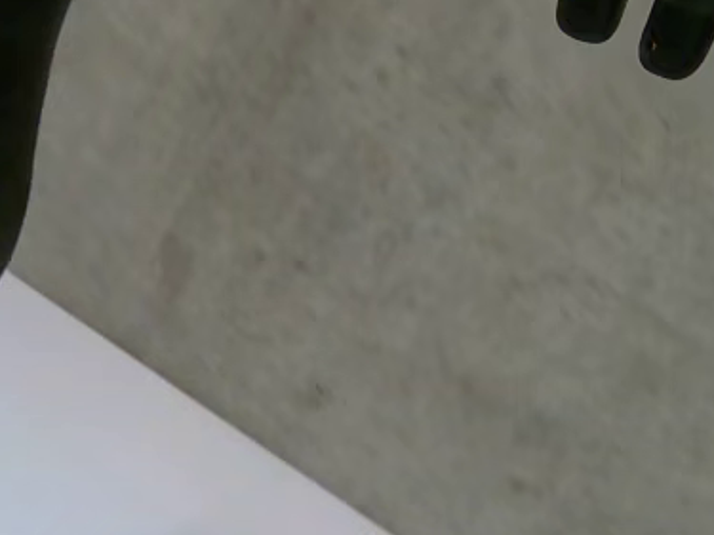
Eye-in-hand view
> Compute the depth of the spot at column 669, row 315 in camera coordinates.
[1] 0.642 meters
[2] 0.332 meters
[1]
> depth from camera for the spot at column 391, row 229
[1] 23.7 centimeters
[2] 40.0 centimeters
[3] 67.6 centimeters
[3]
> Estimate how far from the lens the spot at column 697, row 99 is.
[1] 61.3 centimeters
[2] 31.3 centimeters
[1]
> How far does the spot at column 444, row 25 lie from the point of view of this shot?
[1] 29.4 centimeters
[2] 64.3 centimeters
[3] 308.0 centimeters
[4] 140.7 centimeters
[2]
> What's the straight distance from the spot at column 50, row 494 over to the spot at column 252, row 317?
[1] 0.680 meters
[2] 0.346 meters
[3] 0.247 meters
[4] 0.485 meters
[3]
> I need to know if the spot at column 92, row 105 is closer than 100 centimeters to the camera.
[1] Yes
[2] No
[1]
